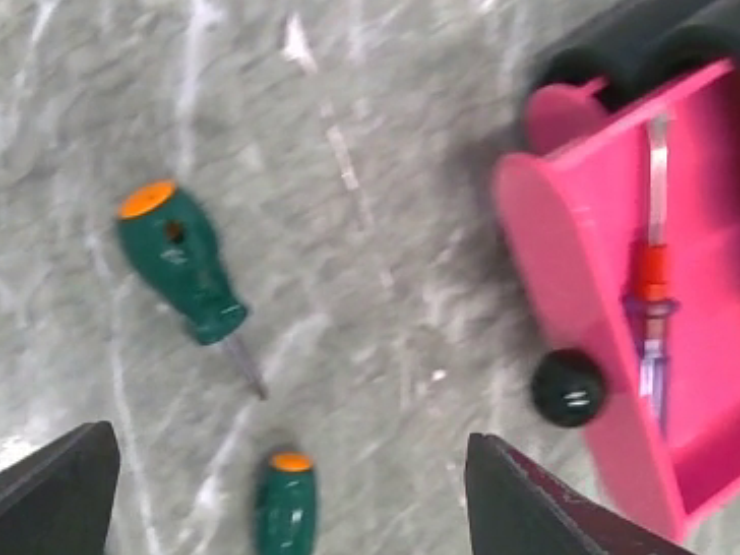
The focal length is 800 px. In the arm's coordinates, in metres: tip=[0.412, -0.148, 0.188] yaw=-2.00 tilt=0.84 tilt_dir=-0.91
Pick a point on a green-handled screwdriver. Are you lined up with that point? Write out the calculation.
Green-handled screwdriver: at (165, 228)
Going straight down, the gripper lands at: (100, 333)
Error right in the image ≈ 0.017 m
Error up in the image ≈ 0.040 m
Image right, in the arm's axes = (cos(yaw), sin(yaw)) = (cos(-2.00), sin(-2.00)) = (-0.416, -0.909)
Image up, in the arm's axes = (-sin(yaw), cos(yaw)) = (0.909, -0.416)
Move = error right × image right + error up × image up = 0.017 × (-0.416, -0.909) + 0.040 × (0.909, -0.416) = (0.029, -0.032) m
Goal = tip + move = (0.412, -0.148) + (0.029, -0.032) = (0.441, -0.180) m
Length of the move = √(0.029² + (-0.032)²) = 0.043 m
Lined up (within 0.02 m)? 0.043 ≥ 0.02, so no
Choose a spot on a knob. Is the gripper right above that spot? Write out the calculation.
Knob: at (566, 389)
Going straight down, the gripper lands at: (100, 333)
Error right in the image ≈ 0.150 m
Error up in the image ≈ -0.017 m
Image right, in the arm's axes = (cos(yaw), sin(yaw)) = (cos(-2.00), sin(-2.00)) = (-0.416, -0.909)
Image up, in the arm's axes = (-sin(yaw), cos(yaw)) = (0.909, -0.416)
Move = error right × image right + error up × image up = 0.150 × (-0.416, -0.909) + (-0.017) × (0.909, -0.416) = (-0.078, -0.129) m
Goal = tip + move = (0.412, -0.148) + (-0.078, -0.129) = (0.334, -0.277) m
Length of the move = √((-0.078)² + (-0.129)²) = 0.151 m
Lined up (within 0.02 m)? 0.151 ≥ 0.02, so no
